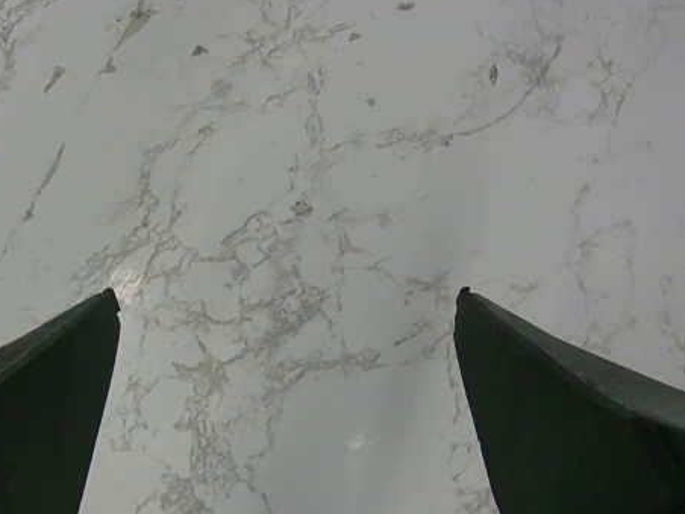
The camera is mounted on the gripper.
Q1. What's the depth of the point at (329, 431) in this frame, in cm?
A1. From where the picture was taken, the point at (329, 431) is about 34.0 centimetres away.

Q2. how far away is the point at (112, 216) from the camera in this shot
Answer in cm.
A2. The distance from the camera to the point at (112, 216) is 35.6 centimetres.

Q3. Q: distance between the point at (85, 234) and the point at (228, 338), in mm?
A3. The point at (85, 234) and the point at (228, 338) are 110 millimetres apart.

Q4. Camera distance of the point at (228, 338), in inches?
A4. The point at (228, 338) lies at roughly 13.6 inches from the camera.

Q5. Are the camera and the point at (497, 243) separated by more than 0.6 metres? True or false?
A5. False.

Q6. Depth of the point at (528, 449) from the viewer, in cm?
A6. The camera sees the point at (528, 449) at a depth of 10.9 centimetres.

